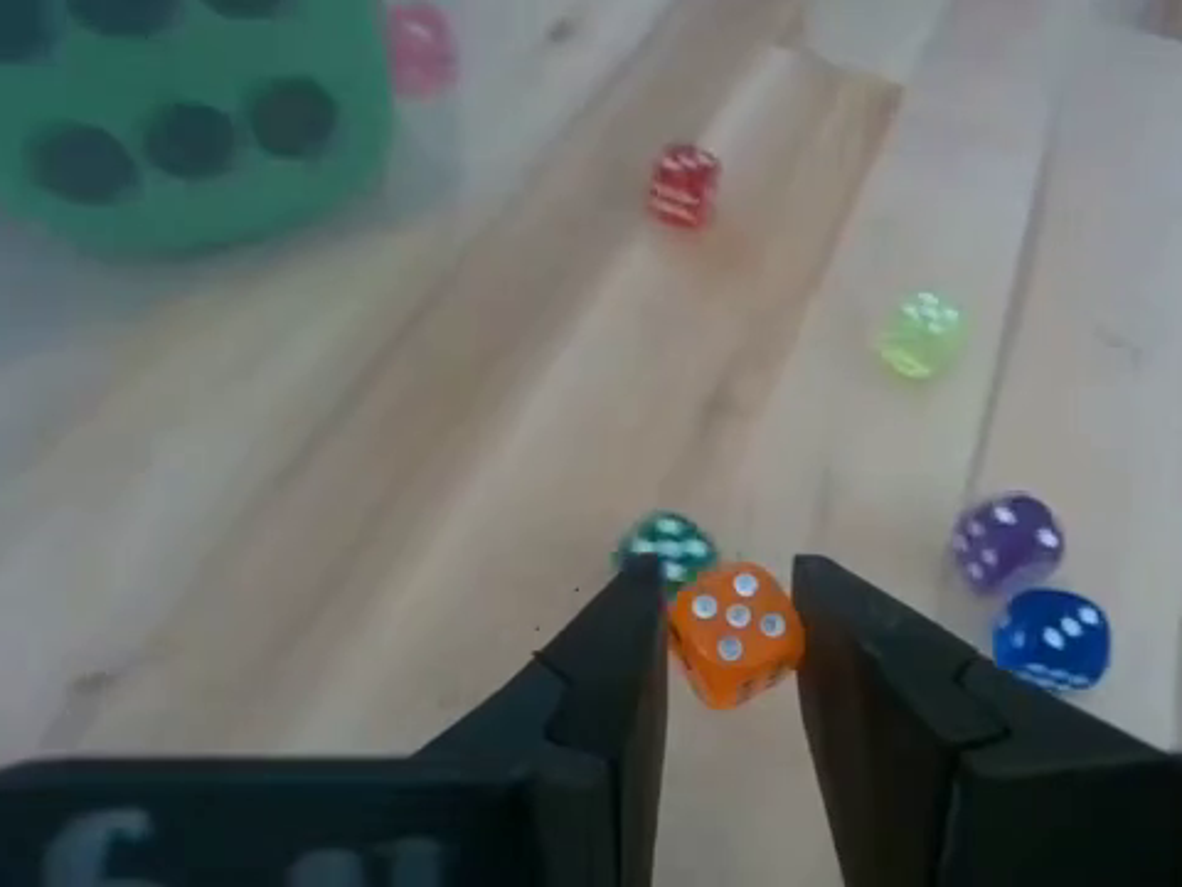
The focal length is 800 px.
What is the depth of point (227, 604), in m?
0.13
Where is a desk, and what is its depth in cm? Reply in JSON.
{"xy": [486, 420], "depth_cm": 15.9}
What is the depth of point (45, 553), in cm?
13.5
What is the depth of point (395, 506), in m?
0.15
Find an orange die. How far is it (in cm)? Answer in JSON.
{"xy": [735, 629], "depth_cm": 9.7}
